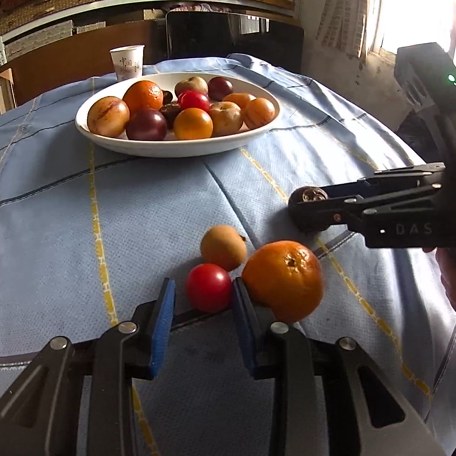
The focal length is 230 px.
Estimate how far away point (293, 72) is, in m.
1.245
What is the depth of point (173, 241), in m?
0.159
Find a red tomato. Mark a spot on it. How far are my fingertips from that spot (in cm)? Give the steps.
Where the fingertips would meet: at (201, 288), depth ~ 13.1 cm
Red tomato: at (208, 287), depth ~ 11.3 cm
Forward = object depth - fingertip depth = 11.3 - 13.1 = -1.8 cm
Right of the fingertips ~ 0.3 cm
Down from the fingertips ~ -0.6 cm
Total distance = sqrt(forward**2 + right**2 + down**2) = sqrt((-1.8)**2 + 0.3**2 + (-0.6)**2) = 1.9 cm
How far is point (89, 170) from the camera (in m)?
0.206
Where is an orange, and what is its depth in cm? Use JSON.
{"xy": [284, 279], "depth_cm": 10.3}
